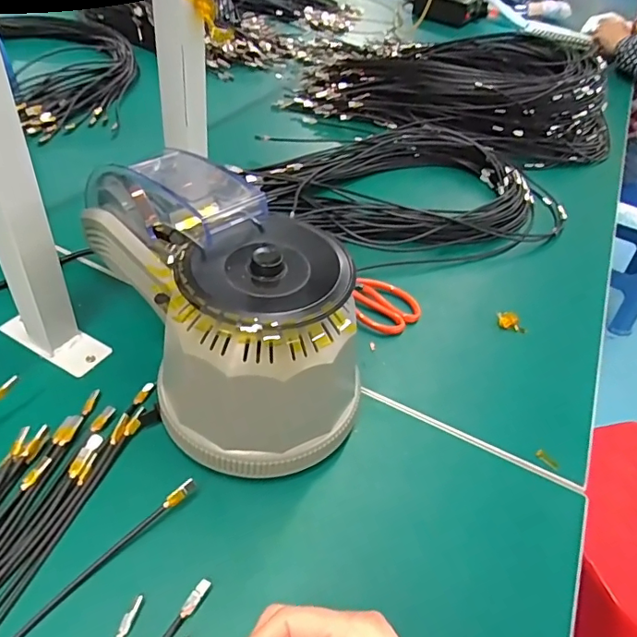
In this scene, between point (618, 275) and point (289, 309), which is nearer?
point (289, 309)

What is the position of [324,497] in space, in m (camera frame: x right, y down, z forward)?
(0.004, 0.133, 0.382)

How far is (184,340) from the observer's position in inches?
13.06

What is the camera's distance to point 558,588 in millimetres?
352

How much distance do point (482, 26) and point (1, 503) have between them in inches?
75.39

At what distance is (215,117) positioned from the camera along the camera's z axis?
861mm

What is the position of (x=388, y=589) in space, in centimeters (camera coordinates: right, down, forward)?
(4.8, 18.7, 35.4)

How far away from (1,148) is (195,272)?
0.146 metres

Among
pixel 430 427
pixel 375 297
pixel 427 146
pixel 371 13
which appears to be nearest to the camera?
pixel 430 427

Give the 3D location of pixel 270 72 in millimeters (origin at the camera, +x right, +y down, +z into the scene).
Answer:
(-98, -496, 1035)

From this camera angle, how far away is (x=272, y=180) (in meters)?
0.678

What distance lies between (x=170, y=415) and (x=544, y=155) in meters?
0.768

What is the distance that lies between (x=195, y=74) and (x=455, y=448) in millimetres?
394

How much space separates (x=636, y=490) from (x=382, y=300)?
0.521 metres

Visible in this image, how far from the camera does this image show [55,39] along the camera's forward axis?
98.8 centimetres

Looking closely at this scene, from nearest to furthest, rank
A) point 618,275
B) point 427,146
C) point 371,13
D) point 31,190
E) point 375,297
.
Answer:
point 31,190
point 375,297
point 427,146
point 371,13
point 618,275

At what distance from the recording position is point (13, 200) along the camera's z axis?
35.1cm

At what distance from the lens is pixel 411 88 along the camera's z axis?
887mm

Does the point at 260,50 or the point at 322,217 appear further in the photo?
the point at 260,50

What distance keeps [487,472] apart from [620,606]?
40.2 centimetres

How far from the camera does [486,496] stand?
0.395 metres

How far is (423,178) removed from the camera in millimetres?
798

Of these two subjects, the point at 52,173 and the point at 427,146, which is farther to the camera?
the point at 427,146
